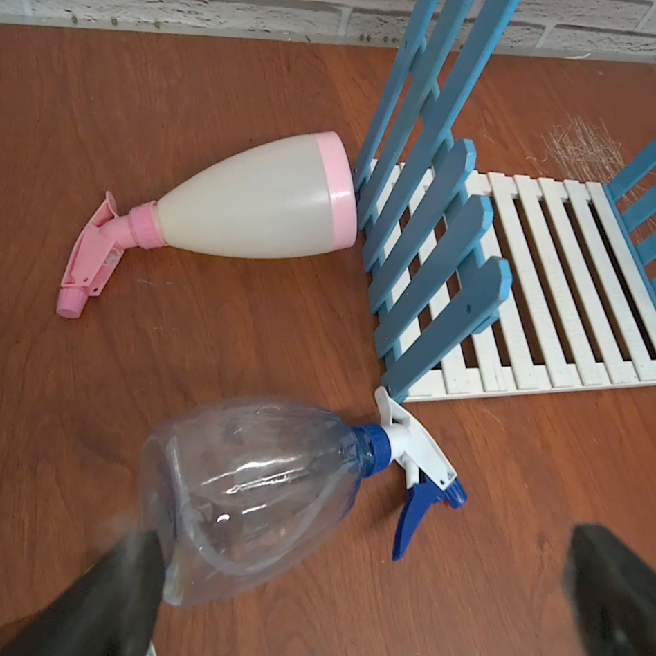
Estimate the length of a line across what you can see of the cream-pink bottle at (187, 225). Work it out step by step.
Real size ≈ 19.7 cm
Edge pixels: (70, 256), (352, 183)
Size in the image = sqrt((352 - 70)^2 + (256 - 183)^2) = 291 px
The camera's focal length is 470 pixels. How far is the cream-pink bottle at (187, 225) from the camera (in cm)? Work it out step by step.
Distance from the camera = focal length * real size / size in the image = 470 * 19.7 / 291 = 31.8 cm
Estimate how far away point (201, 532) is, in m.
0.212
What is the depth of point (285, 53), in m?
0.492
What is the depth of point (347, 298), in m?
0.378
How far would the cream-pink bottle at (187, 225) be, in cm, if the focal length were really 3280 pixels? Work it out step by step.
Distance from the camera = focal length * real size / size in the image = 3280 * 19.7 / 291 = 222.0 cm
